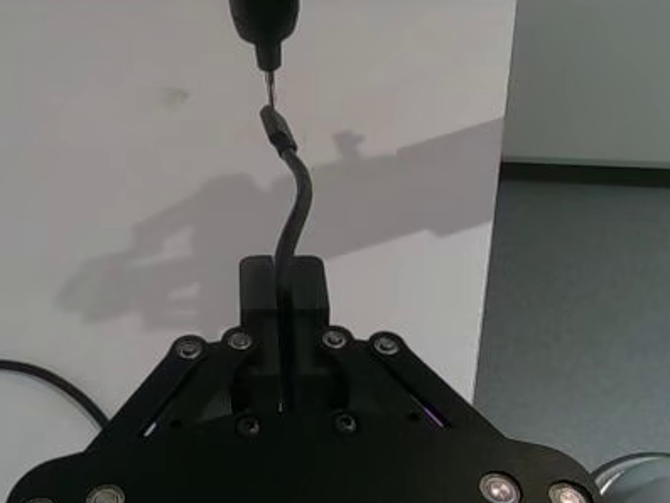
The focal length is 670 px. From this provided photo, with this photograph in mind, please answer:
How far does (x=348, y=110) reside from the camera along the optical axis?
40.5 centimetres

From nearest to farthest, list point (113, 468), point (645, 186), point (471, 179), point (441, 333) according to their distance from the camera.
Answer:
point (113, 468) → point (441, 333) → point (471, 179) → point (645, 186)

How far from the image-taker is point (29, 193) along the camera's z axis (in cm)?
39.6

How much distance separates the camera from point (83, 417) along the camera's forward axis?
1.043ft

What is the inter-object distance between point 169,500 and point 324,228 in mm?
267

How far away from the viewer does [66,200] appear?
39.0 cm

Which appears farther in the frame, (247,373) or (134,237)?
(134,237)

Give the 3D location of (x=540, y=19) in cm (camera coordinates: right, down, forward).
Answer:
(33.1, -37.7, 110.6)

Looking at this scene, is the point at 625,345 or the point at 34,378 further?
the point at 625,345

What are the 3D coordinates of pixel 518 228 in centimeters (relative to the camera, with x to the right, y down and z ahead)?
(35.3, -4.5, 133.3)

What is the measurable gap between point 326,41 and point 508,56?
115 mm

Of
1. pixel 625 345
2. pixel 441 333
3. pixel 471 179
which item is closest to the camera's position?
pixel 441 333

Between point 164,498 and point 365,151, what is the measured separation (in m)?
0.306

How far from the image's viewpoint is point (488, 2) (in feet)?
1.459

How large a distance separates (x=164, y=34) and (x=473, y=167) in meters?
0.241

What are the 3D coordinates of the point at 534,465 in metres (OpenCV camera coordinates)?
(0.031, 0.033, 0.108)

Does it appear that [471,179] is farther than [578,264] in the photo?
No

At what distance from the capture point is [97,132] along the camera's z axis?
0.417 meters

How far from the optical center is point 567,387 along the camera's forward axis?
45.70 inches

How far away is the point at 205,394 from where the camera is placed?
0.442 ft

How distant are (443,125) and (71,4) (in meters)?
0.309

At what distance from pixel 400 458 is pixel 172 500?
3.6 centimetres

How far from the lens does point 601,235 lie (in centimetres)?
131.3
